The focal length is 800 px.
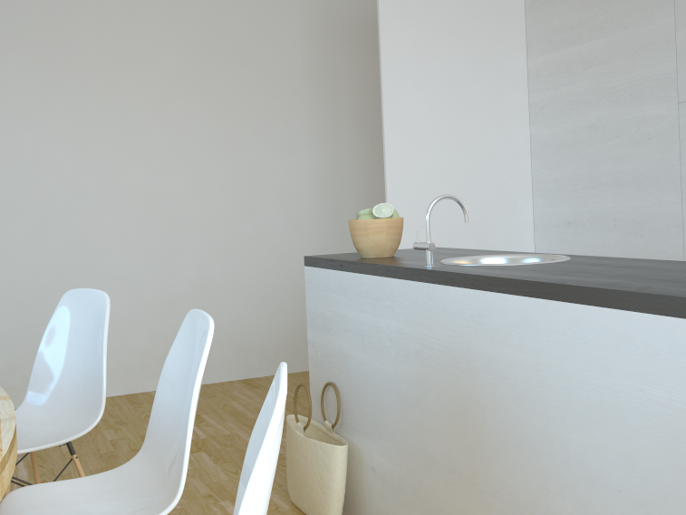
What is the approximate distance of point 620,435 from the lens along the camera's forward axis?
5.45ft

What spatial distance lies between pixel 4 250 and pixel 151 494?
332cm

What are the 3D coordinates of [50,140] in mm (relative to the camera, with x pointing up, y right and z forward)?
(720, -1810, 4897)

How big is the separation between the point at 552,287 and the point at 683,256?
223 centimetres

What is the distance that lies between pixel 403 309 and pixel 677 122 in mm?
2007

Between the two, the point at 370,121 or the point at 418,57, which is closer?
the point at 418,57

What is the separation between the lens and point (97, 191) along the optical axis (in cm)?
503

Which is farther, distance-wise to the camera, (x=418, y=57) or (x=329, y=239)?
(x=329, y=239)

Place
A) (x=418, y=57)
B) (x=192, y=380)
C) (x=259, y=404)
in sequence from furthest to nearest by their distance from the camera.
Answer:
1. (x=259, y=404)
2. (x=418, y=57)
3. (x=192, y=380)

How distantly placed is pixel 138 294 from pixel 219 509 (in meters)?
2.32

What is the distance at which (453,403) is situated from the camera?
2.25 m

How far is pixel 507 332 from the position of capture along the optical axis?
1.99 meters

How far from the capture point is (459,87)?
4.50 m

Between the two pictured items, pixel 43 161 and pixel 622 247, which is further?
pixel 43 161

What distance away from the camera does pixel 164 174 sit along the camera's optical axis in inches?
205

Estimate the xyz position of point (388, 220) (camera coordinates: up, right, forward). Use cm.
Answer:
(13, 16, 289)

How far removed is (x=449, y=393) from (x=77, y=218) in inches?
134

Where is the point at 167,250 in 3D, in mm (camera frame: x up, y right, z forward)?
(45, -1149, 5223)

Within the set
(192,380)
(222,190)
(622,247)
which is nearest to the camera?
(192,380)

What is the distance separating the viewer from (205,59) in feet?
17.3

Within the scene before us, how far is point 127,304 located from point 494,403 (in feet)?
11.6

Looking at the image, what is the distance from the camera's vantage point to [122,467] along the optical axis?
2.13 meters

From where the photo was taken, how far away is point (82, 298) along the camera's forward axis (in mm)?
2750
